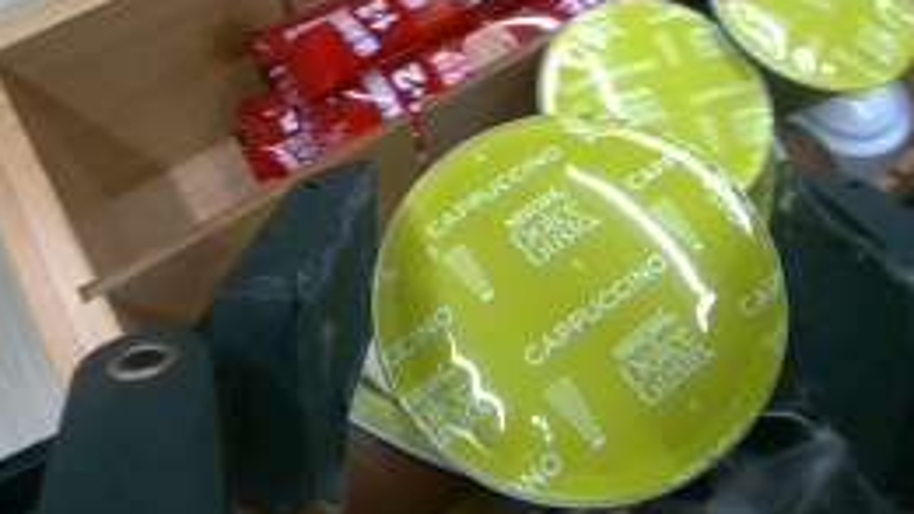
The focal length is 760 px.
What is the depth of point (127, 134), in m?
0.208
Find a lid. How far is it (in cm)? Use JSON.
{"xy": [583, 288], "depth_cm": 8.9}
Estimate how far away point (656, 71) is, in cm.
16.8
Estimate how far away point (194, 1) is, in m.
0.190
